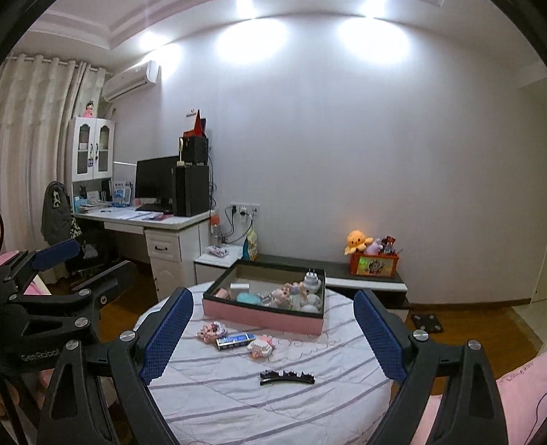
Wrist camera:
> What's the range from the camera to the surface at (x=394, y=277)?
1.30 m.
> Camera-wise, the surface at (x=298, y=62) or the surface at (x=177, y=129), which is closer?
The surface at (x=298, y=62).
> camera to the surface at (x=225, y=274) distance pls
0.58 m.
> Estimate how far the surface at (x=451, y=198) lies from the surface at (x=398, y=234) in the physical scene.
0.55 m.
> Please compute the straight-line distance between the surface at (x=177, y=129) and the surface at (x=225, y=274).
1.63 m.
